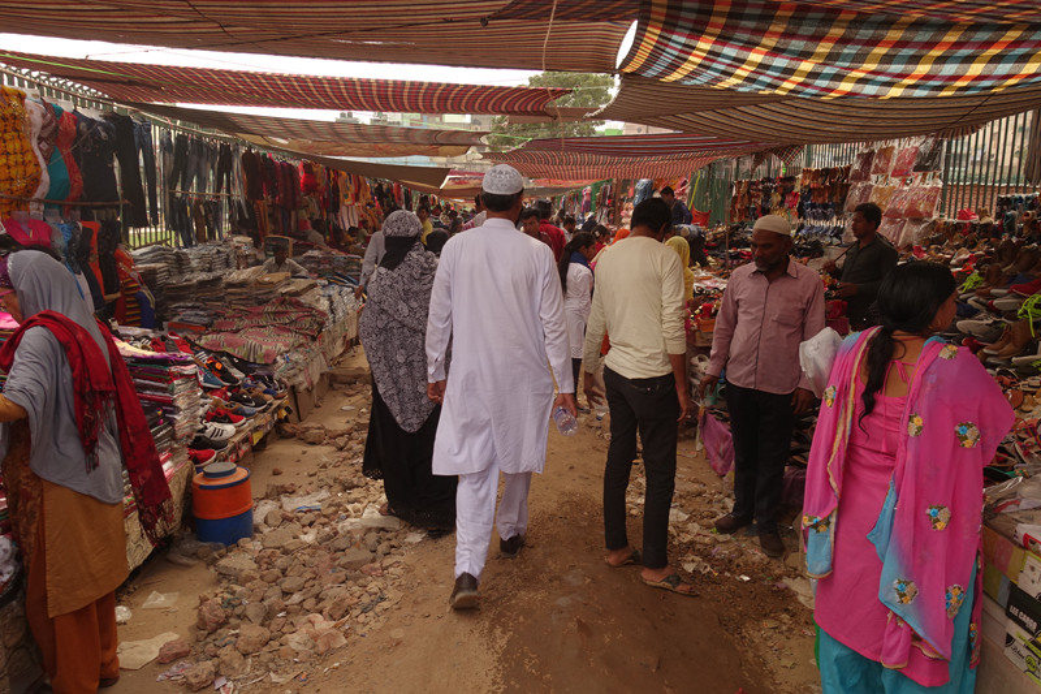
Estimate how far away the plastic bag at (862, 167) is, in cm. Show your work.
Edge pixels: (864, 149), (858, 182)
Physical size ≈ 36.5 cm
Apparent size = sqrt((864 - 858)^2 + (182 - 149)^2) = 34 px
Focal length ≈ 650 px
Distance from the camera = focal length * physical size / apparent size = 650 * 36.5 / 34 = 697.8 cm
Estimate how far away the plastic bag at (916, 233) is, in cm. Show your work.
Edge pixels: (897, 245), (934, 220)
Physical size ≈ 44.0 cm
Apparent size = sqrt((934 - 897)^2 + (245 - 220)^2) = 45 px
Distance from the camera = focal length * physical size / apparent size = 650 * 44.0 / 45 = 635.6 cm
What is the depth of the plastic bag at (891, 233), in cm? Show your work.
Edge pixels: (902, 219), (892, 244)
Physical size ≈ 28.2 cm
Apparent size = sqrt((902 - 892)^2 + (244 - 219)^2) = 27 px
Distance from the camera = focal length * physical size / apparent size = 650 * 28.2 / 27 = 678.9 cm
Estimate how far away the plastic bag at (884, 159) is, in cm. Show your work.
Edge pixels: (887, 145), (879, 174)
Physical size ≈ 31.7 cm
Apparent size = sqrt((887 - 879)^2 + (174 - 145)^2) = 30 px
Distance from the camera = focal length * physical size / apparent size = 650 * 31.7 / 30 = 686.8 cm
